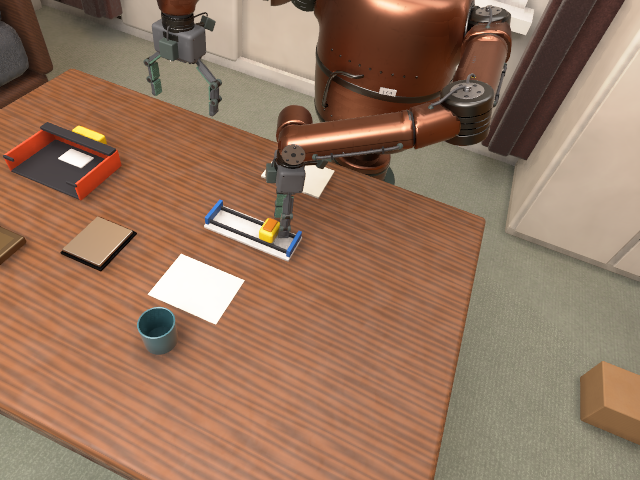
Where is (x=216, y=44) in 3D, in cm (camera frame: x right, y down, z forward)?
(-69.4, -131.1, 299.9)

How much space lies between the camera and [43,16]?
323.6 cm

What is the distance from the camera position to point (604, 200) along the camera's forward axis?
6.709ft

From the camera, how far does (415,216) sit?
1.263m

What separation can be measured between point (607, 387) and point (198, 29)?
72.35 inches

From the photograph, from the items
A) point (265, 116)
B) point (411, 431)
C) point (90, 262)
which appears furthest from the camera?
point (265, 116)

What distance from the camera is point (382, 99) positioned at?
1.204 metres

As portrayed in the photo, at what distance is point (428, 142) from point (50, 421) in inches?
33.86

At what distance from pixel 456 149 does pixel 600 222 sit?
3.240 feet

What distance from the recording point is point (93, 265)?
100.8 centimetres

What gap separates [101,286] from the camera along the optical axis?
98.6cm

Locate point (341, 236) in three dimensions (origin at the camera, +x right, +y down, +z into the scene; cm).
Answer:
(5.7, -0.9, 117.7)

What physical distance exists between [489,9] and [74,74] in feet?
4.237

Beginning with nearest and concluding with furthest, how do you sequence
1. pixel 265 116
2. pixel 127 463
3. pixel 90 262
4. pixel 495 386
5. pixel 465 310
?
pixel 127 463 → pixel 90 262 → pixel 465 310 → pixel 495 386 → pixel 265 116

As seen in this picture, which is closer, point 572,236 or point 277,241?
point 277,241

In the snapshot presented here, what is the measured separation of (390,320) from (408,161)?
183.4 cm

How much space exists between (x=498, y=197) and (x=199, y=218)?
1.979 metres

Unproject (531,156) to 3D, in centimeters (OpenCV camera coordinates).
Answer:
(116.3, -45.9, 246.1)

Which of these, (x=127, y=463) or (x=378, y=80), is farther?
(x=378, y=80)

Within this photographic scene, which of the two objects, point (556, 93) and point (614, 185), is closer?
point (614, 185)

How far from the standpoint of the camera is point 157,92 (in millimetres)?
1051

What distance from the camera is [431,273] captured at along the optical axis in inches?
44.70

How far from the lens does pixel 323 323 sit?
99.9cm
